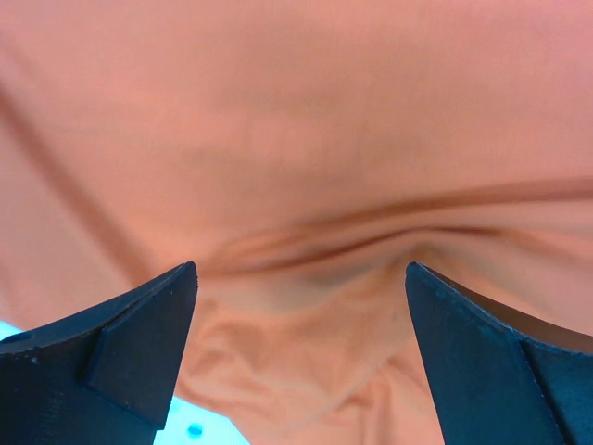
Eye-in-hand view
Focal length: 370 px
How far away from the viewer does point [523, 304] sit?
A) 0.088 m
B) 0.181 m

B)

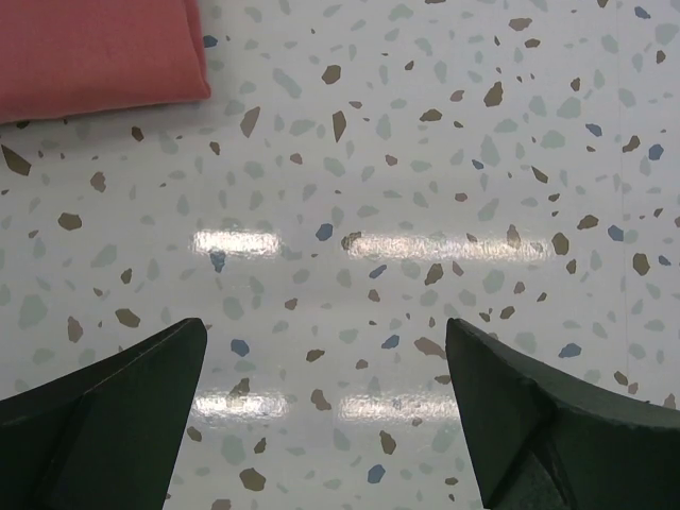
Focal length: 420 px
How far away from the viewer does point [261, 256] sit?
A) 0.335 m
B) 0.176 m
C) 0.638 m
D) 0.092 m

A)

